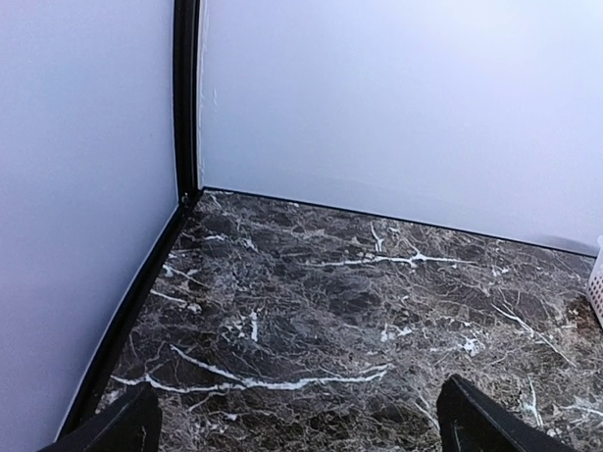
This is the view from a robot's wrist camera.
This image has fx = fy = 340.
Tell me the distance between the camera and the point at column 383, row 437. 26.9 cm
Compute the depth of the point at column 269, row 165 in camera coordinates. 55.4 cm
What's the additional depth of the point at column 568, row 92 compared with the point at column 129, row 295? 5.5 cm
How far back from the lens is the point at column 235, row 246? 45.1 cm
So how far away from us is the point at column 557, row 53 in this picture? 38.5 cm
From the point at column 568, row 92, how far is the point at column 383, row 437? 58.9 cm
